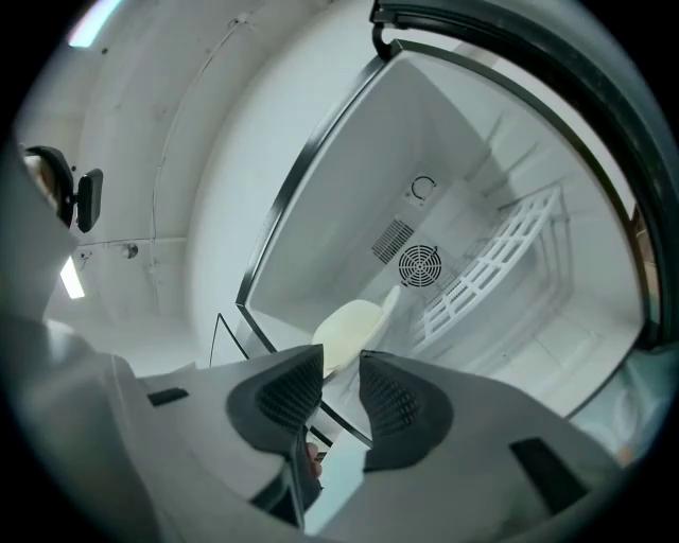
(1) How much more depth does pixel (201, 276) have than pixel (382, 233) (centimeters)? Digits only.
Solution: 111.3
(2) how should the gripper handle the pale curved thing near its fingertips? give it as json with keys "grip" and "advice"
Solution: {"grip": "gentle", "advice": "pinch it by the edge and lift it slowly clear of the walls"}
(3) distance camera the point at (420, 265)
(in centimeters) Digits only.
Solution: 28.2
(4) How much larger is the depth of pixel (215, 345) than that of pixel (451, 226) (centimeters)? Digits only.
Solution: 90.2
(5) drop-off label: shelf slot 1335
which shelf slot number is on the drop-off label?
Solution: the label says shelf slot 1335.
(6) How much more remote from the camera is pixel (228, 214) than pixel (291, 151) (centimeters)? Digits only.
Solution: 31.1
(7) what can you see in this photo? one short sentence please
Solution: a gripper with black pads, an open white box-like compartment with a rack and vents, a pale curved object, and ceiling lights.
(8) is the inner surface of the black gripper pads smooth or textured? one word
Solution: textured
